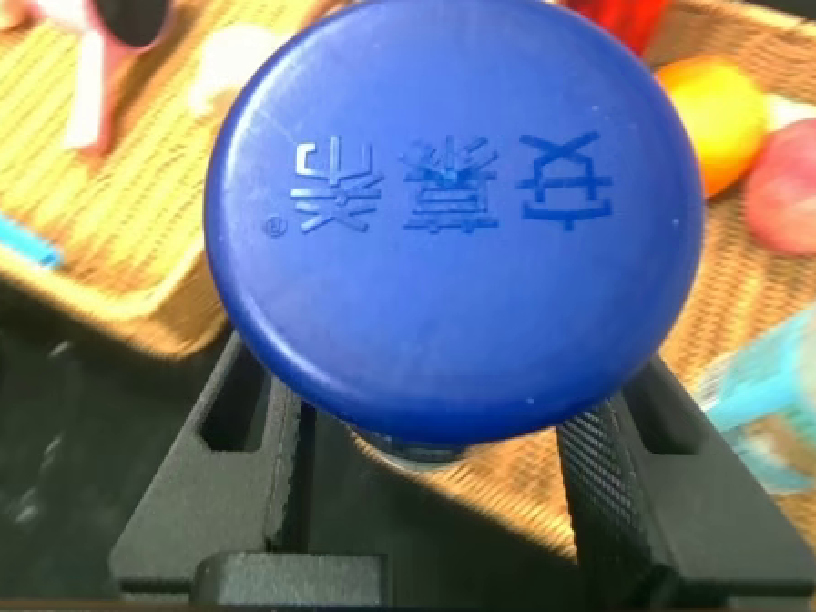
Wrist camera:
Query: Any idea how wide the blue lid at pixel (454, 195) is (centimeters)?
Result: Approximately 5.7cm
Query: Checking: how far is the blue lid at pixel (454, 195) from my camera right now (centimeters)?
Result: Approximately 6.7cm
